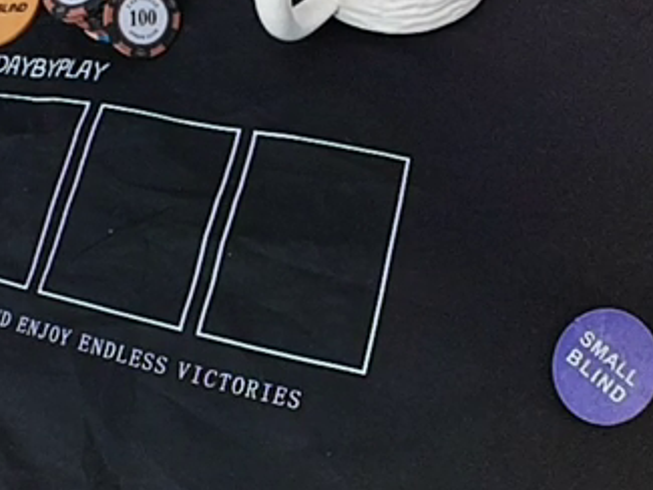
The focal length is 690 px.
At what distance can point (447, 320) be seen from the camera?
0.272 m

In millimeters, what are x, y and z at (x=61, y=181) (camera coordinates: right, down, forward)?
(-124, -29, 302)

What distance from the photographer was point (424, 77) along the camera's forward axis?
0.306 meters

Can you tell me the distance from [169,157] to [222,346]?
9.0 cm

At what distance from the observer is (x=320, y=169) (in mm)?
296

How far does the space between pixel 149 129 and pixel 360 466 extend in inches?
6.95

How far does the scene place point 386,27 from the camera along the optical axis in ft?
1.007

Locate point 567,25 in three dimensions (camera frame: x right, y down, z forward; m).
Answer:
(0.120, -0.105, 0.310)

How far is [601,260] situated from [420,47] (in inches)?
5.02

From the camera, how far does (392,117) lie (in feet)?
0.987

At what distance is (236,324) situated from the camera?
277 mm

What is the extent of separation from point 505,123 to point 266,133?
4.23 inches

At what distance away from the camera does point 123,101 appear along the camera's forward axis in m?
0.313

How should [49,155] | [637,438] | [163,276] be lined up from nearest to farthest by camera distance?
[637,438]
[163,276]
[49,155]

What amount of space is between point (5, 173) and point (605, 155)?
0.924ft

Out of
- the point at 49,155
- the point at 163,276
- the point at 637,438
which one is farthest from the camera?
the point at 49,155

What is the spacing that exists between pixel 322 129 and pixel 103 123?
10.4cm

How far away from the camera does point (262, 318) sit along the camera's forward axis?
277mm

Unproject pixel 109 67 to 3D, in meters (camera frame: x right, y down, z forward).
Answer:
(-0.107, -0.088, 0.320)

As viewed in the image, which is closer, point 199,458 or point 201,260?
point 199,458

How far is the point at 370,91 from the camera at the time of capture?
1.003 feet

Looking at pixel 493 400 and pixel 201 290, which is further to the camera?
pixel 201 290
